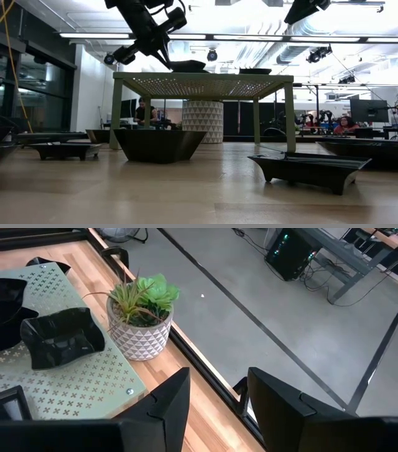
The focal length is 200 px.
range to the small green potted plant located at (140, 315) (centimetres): 37
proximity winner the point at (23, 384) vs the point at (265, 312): point at (23, 384)
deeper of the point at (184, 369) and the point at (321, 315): point at (321, 315)
